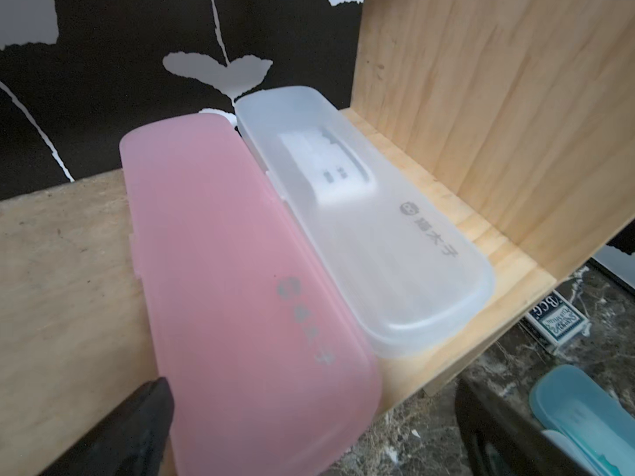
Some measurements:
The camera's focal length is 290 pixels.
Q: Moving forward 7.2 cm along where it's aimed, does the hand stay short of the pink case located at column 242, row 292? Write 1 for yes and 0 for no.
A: 0
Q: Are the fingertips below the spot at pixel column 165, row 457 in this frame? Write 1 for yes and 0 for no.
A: 0
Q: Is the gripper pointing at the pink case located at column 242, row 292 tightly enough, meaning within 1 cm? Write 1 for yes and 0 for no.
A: 0
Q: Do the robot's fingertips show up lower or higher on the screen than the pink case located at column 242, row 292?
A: lower
